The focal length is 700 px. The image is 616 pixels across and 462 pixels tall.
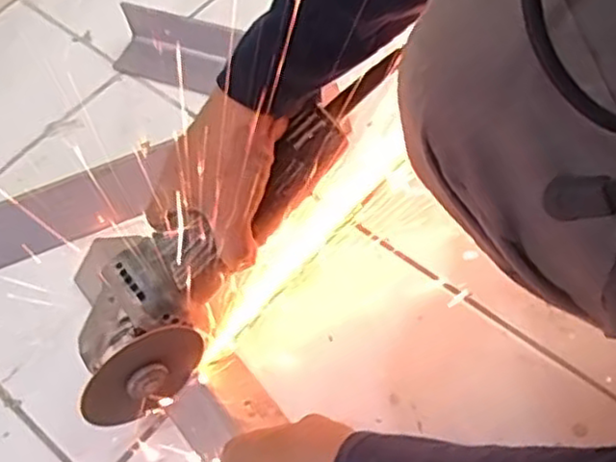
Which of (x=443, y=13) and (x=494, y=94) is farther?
(x=443, y=13)

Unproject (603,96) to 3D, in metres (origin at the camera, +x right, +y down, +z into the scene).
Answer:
(0.100, -0.045, 0.238)

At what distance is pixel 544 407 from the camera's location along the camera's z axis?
0.53m

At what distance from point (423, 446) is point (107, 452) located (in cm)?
30.0

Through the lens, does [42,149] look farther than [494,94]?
Yes

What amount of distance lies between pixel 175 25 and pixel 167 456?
0.41 meters

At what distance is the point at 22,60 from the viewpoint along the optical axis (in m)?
0.78

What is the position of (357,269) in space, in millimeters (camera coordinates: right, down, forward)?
(41, 31, 582)

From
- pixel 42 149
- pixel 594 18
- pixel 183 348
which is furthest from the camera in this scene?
pixel 42 149

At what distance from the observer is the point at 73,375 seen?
1.885 ft

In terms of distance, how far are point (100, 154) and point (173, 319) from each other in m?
0.25

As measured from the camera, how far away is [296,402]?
540mm

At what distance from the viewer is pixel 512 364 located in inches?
21.58

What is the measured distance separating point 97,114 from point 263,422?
1.192ft

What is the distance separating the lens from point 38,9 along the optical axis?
77.0 centimetres

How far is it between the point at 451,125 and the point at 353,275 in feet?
1.10

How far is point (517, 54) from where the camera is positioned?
0.24 m

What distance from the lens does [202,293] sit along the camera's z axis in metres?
0.50

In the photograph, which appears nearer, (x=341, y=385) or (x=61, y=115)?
(x=341, y=385)

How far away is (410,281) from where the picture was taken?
58.1cm

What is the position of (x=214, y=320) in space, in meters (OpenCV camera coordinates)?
(-0.071, 0.068, 0.533)

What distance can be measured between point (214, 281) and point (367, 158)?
0.481 feet

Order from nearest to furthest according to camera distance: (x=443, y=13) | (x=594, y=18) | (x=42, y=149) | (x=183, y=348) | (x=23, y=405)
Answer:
1. (x=594, y=18)
2. (x=443, y=13)
3. (x=183, y=348)
4. (x=23, y=405)
5. (x=42, y=149)
